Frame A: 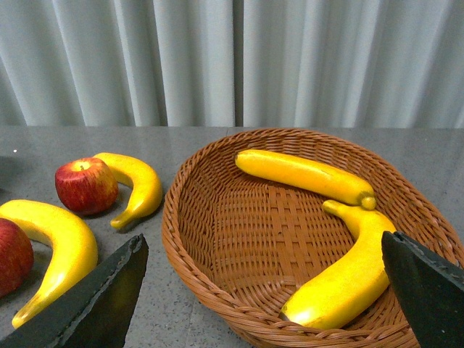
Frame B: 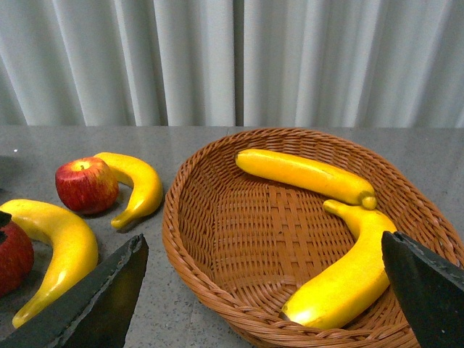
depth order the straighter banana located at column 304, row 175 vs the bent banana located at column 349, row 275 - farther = straighter banana
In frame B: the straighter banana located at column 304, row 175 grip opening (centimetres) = 4
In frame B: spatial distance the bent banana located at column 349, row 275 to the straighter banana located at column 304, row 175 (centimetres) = 17
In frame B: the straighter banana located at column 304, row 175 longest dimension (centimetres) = 18
